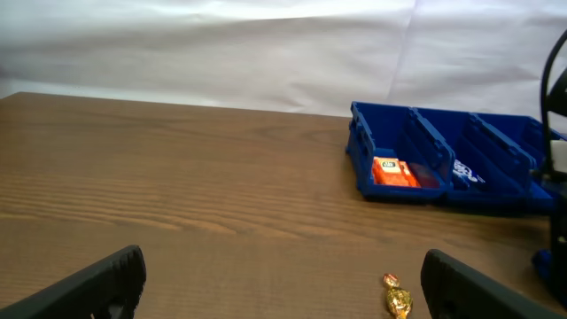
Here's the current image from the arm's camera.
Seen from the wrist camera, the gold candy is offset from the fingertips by 98 mm to the right.
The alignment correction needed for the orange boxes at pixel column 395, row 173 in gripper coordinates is 143 mm to the right and 116 mm down.
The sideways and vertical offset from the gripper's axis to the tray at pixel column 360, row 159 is 97 mm to the right and 106 mm down.
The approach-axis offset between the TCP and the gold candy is 107 mm.
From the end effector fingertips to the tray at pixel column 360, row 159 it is 330 mm.
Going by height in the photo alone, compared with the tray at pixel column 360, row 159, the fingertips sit lower.
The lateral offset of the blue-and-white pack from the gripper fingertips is 259 mm to the right.
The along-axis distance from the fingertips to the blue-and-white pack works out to 312 mm.
